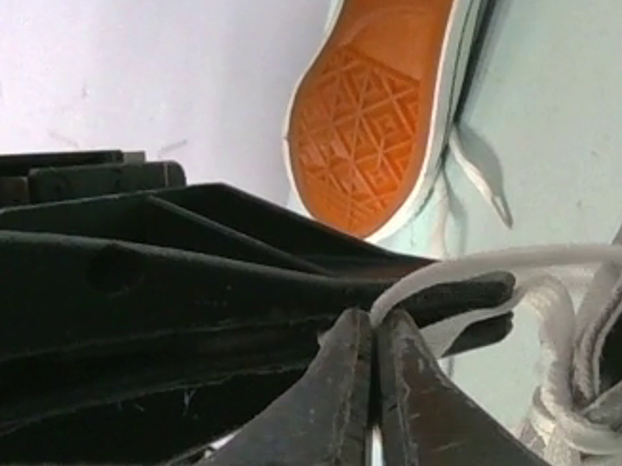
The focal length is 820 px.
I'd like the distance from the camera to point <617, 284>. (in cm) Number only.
15.6

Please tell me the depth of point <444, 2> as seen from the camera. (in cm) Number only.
35.7

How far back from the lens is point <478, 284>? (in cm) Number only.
16.1

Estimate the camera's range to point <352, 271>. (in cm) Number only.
16.8

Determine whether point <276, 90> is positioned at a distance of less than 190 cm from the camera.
yes

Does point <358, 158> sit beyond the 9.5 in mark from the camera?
yes

